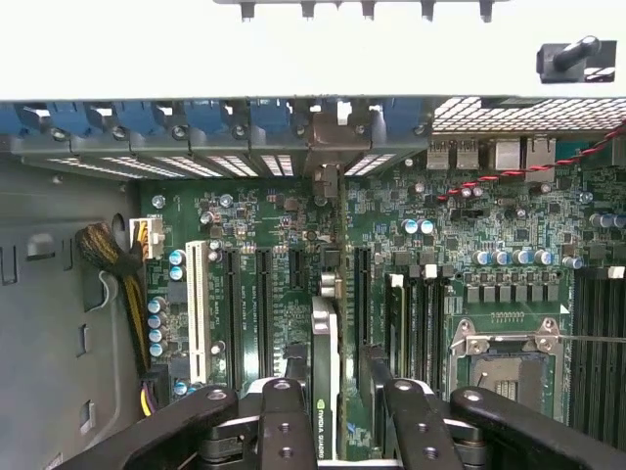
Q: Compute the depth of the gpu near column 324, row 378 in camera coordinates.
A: 179 mm
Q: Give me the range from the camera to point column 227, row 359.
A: 244 mm
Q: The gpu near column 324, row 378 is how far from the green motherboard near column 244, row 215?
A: 112 mm
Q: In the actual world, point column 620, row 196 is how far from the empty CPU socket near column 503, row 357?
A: 129 mm
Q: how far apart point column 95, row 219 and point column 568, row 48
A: 206 mm
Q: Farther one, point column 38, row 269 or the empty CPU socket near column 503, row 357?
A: The empty CPU socket near column 503, row 357
